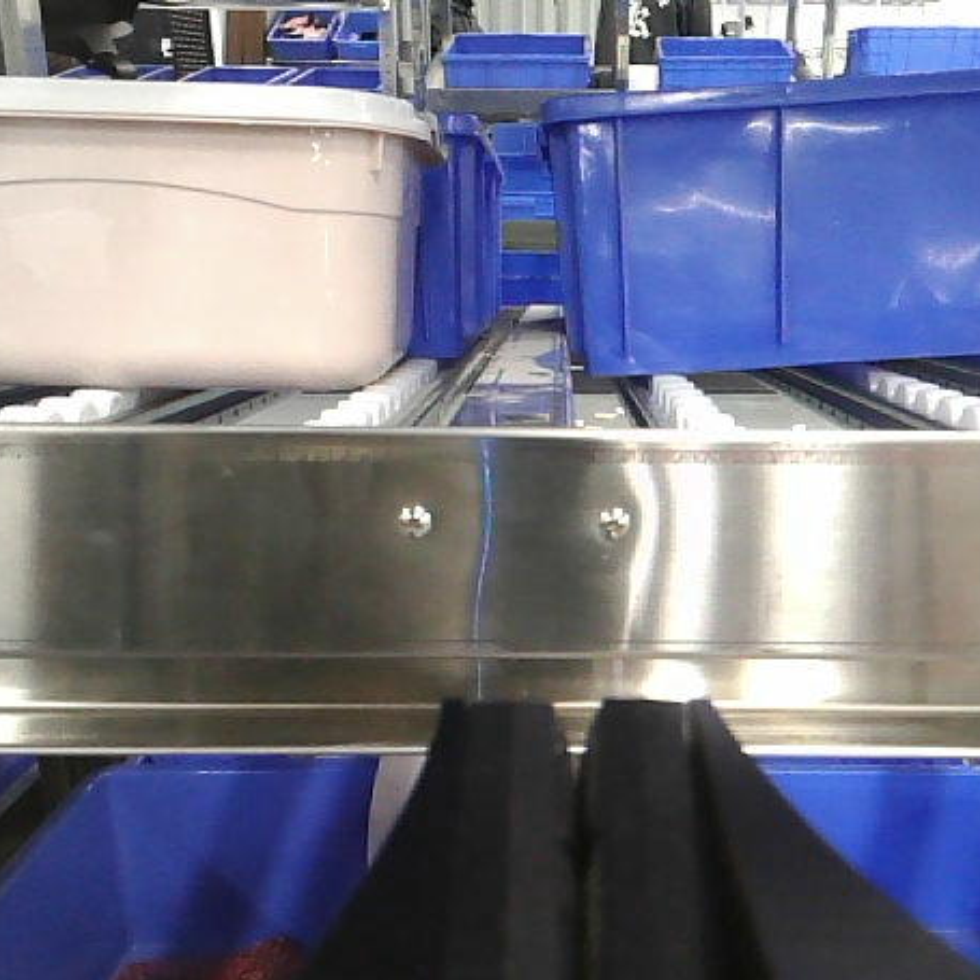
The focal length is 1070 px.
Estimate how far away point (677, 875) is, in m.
0.09
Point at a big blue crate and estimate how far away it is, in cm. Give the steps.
Pixel: (890, 216)
Endpoints: (897, 77), (914, 357)
Size in pixels = √((914 - 897)² + (357 - 77)²) = 281 px
Physical size ≈ 16.8 cm
Distance from the camera = focal length × physical size / size in pixels = 1070 × 16.8 / 281 = 64.0 cm
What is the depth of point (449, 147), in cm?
70.5
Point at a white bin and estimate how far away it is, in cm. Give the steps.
Pixel: (147, 227)
Endpoints: (151, 385), (157, 82)
Size in pixels = √((157 - 151)² + (385 - 82)²) = 303 px
Physical size ≈ 15.1 cm
Distance from the camera = focal length × physical size / size in pixels = 1070 × 15.1 / 303 = 53.3 cm
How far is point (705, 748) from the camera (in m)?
0.10
